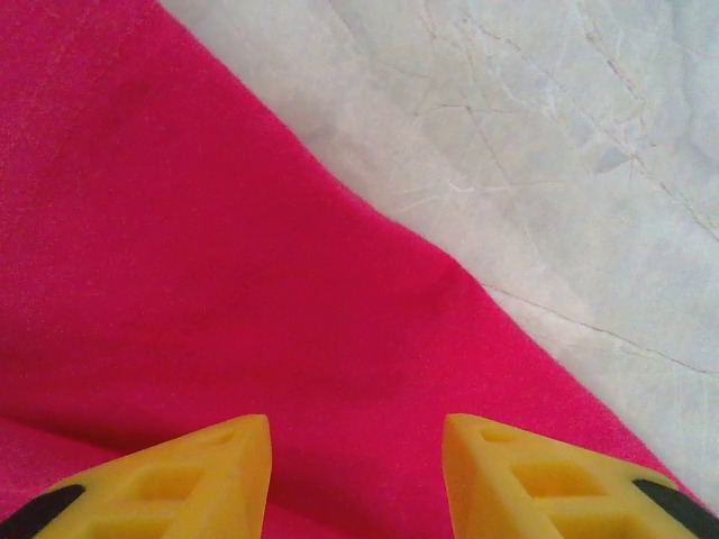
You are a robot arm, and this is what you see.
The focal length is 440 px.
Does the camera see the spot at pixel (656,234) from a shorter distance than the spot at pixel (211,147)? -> nope
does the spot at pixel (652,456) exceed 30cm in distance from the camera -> nope
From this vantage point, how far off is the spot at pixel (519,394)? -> 14cm
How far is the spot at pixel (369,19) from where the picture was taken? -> 11cm
